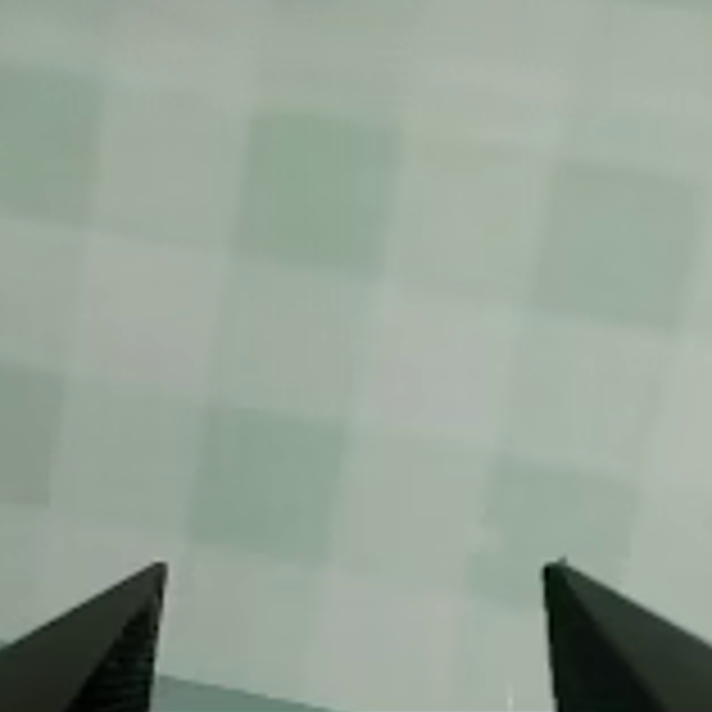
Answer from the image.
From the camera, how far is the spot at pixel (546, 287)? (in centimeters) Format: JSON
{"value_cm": 27.1}
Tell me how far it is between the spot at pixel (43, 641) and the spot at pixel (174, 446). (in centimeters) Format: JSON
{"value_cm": 13.4}
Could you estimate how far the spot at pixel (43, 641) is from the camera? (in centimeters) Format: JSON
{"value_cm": 15.0}
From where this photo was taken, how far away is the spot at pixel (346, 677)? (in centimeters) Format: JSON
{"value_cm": 28.4}
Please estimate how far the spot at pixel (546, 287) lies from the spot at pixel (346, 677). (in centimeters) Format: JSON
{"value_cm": 11.9}
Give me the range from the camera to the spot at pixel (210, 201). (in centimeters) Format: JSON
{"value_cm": 27.7}
